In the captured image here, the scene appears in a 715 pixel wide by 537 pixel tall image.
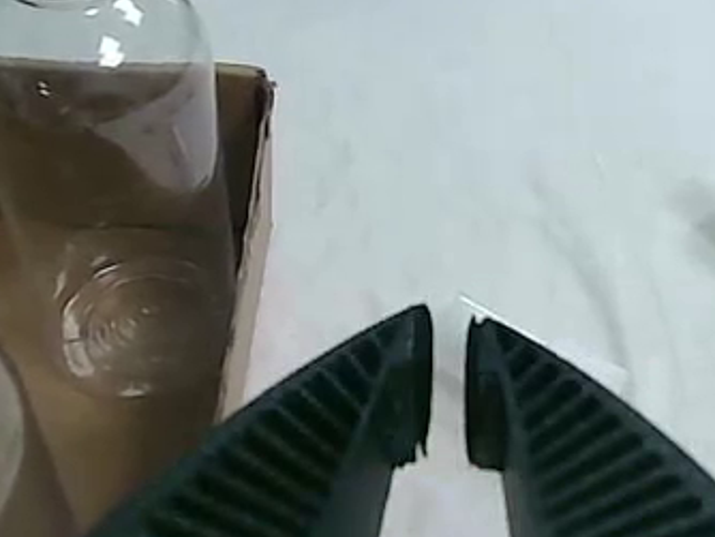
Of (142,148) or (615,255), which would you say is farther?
(615,255)

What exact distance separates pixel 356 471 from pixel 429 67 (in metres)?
0.206

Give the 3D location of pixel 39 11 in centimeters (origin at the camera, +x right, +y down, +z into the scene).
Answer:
(-4.8, -3.9, 15.2)

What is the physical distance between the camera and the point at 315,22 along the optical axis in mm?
309

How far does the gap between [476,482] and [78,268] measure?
3.66 inches

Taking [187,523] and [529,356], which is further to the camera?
[529,356]

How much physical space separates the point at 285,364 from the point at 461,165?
0.080m

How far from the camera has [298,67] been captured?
0.295 meters

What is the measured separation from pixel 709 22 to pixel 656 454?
0.834 ft

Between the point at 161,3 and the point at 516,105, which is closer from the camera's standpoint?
the point at 161,3

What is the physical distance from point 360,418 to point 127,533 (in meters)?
0.029

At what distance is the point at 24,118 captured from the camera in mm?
163

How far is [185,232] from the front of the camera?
0.194 meters

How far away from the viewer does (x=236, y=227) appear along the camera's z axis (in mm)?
239

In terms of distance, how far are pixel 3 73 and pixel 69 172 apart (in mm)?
21

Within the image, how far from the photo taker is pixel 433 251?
0.251 metres

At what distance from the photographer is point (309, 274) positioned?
246mm

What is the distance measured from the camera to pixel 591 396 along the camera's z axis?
0.114 m

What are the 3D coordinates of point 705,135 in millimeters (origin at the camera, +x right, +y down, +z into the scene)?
(105, -40, 281)

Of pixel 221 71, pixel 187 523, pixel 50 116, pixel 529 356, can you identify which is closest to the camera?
pixel 187 523

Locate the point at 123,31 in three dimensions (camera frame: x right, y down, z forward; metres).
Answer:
(-0.037, -0.037, 0.156)

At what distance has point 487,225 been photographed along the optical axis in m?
0.257

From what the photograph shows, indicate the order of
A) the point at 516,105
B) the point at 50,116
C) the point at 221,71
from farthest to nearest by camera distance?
1. the point at 516,105
2. the point at 221,71
3. the point at 50,116
